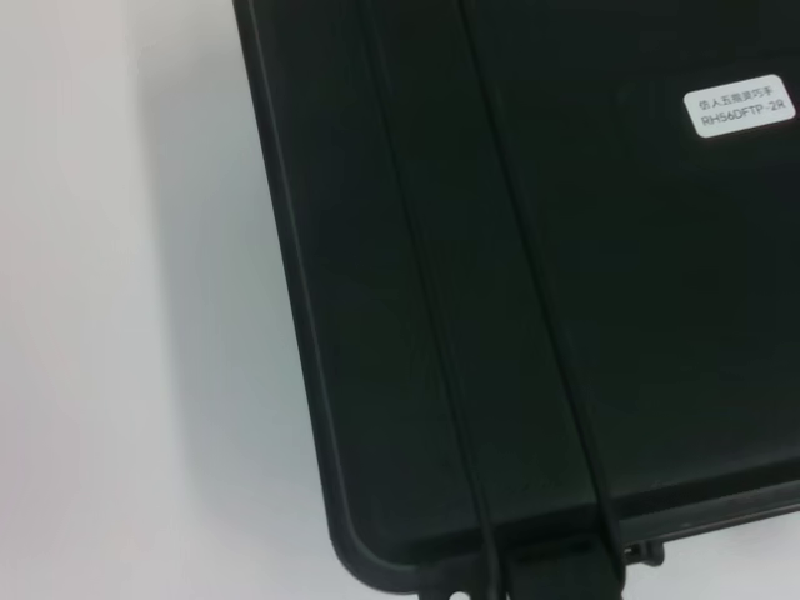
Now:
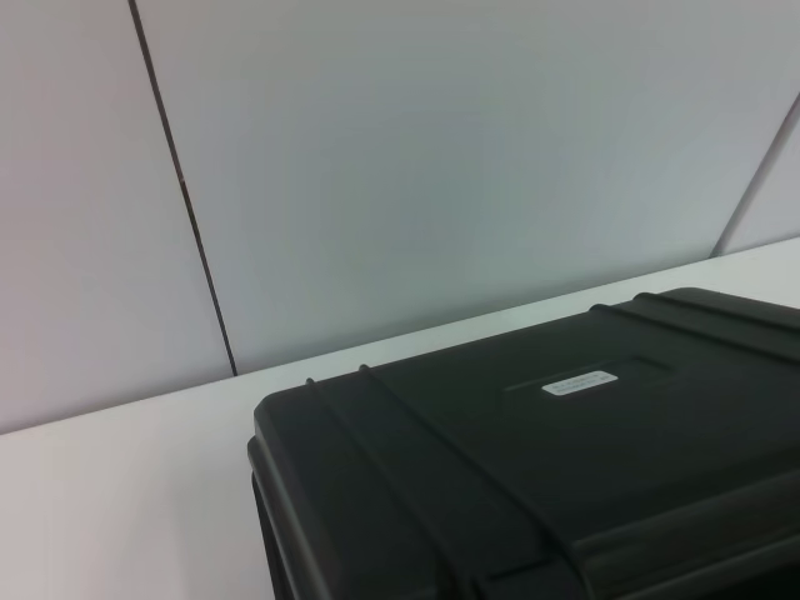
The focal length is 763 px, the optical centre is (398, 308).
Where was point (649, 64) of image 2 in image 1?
out of view
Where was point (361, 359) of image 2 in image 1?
out of view
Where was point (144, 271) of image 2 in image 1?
out of view
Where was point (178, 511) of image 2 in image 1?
[161, 101]
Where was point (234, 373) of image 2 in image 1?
out of view
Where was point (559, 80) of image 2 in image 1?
out of view
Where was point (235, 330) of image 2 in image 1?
out of view
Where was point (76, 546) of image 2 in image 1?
[31, 127]
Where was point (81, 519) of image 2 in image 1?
[40, 97]
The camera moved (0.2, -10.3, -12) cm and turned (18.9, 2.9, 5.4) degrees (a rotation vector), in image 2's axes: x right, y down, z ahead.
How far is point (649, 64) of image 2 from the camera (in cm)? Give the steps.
In image 1: out of view, so can't triangulate
Estimated depth ≈ 57.7 cm
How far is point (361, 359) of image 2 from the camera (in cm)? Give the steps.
In image 1: out of view, so can't triangulate
Estimated depth ≈ 68.8 cm
